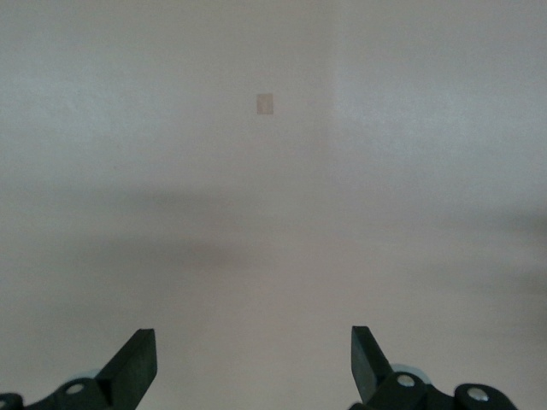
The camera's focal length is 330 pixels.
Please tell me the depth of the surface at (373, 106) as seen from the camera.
approx. 18.8 inches
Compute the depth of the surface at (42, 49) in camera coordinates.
approx. 19.1 inches
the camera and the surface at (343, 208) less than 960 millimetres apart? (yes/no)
yes
